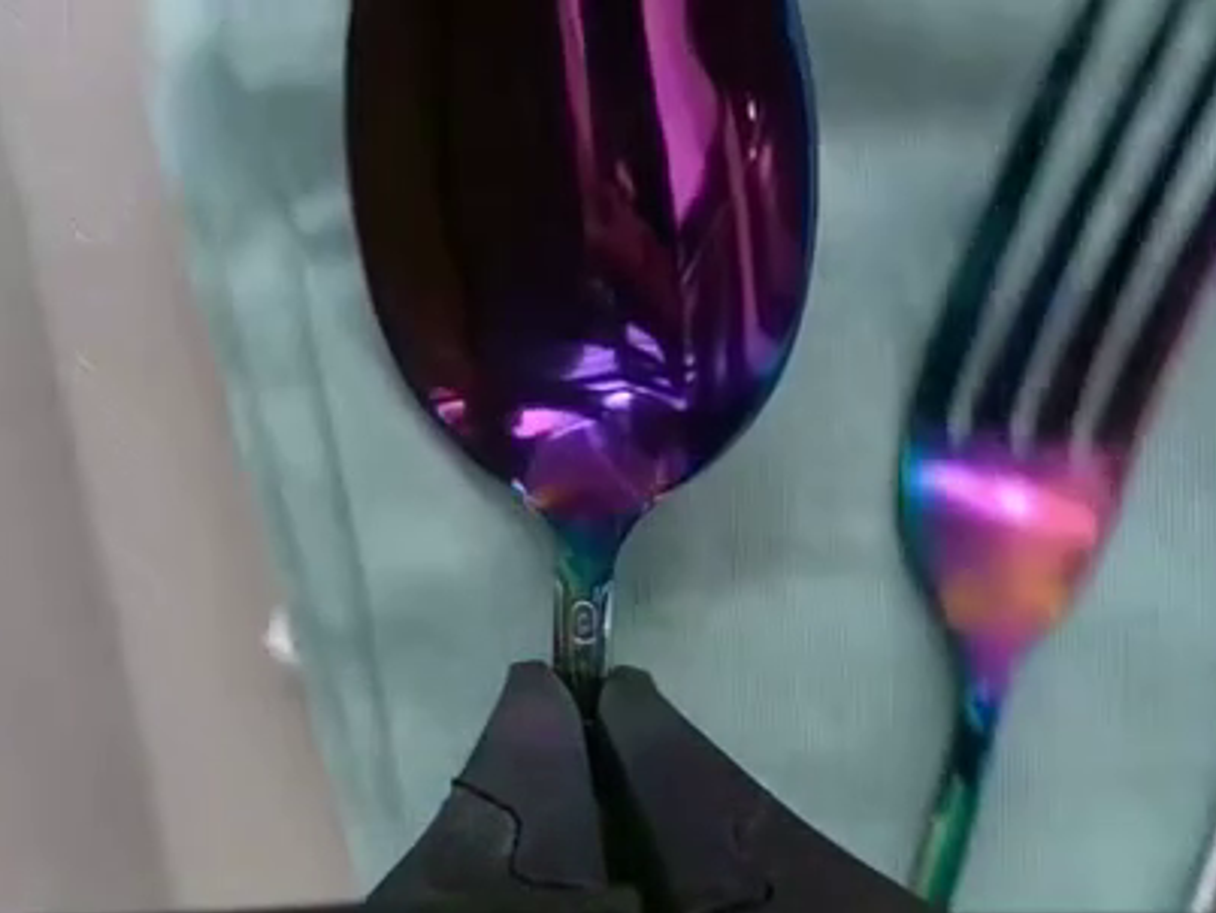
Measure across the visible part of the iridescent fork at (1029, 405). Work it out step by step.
Physical span ~ 2.6 cm
Opposite edges: (926, 360), (1131, 449)
Span in pixels = sqrt((1131 - 926)**2 + (449 - 360)**2) = 223 px
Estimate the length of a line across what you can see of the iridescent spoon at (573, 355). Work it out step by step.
Physical span ~ 4.0 cm
Opposite edges: (394, 355), (787, 355)
Span in pixels = 787 - 394 = 393 px
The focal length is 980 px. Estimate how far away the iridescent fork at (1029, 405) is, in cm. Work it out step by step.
Distance = focal length * physical span / span in pixels = 980 * 2.6 / 223 = 11.4 cm
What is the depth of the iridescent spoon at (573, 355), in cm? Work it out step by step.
Distance = focal length * physical span / span in pixels = 980 * 4.0 / 393 = 10.0 cm
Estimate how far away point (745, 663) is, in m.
0.119
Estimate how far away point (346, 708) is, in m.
0.123
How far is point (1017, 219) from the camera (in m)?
0.106
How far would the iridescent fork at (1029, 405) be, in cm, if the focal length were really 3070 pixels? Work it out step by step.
Distance = focal length * physical span / span in pixels = 3070 * 2.6 / 223 = 35.8 cm
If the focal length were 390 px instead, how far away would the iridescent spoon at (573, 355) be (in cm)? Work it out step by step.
Distance = focal length * physical span / span in pixels = 390 * 4.0 / 393 = 4.0 cm
